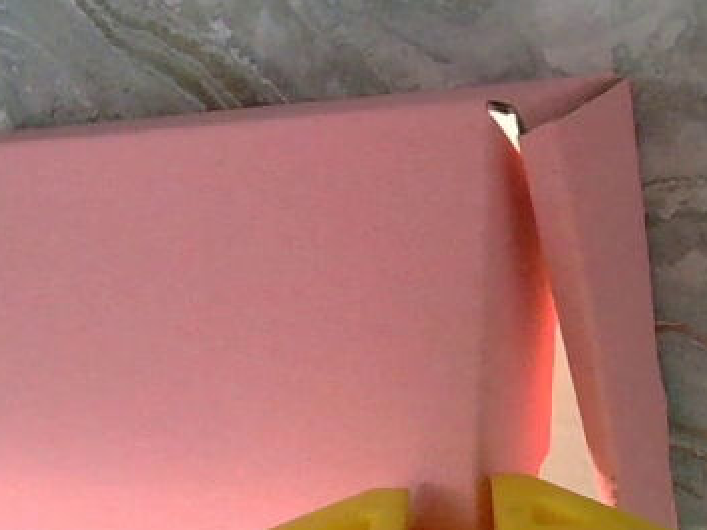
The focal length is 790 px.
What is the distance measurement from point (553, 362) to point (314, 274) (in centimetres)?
3.5

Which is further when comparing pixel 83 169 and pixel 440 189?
pixel 83 169

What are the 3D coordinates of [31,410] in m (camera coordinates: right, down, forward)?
(-0.060, 0.027, 0.155)

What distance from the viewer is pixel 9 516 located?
162 millimetres

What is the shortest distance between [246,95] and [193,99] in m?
0.02

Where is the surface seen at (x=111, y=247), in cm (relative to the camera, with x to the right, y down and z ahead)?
(-4.1, -0.3, 13.9)

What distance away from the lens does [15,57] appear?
22.0 centimetres

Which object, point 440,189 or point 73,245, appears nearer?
point 440,189

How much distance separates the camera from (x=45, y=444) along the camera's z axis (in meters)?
0.15

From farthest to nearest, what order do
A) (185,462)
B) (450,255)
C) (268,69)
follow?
(268,69) → (185,462) → (450,255)

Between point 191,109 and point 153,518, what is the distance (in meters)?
0.09

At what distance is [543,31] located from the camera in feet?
0.35

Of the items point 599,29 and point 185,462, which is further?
point 185,462

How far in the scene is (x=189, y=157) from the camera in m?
0.13

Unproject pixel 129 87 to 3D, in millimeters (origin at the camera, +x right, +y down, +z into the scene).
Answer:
(-52, -42, 188)

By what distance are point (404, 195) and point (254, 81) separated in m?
0.07

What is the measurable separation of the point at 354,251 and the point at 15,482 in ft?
0.31

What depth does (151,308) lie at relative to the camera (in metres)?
0.13

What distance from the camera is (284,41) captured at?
0.15 m

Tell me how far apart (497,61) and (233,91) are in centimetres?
6.5

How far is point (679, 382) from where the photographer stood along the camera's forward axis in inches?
4.62

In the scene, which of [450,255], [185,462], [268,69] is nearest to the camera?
[450,255]

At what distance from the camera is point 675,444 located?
12.3 centimetres
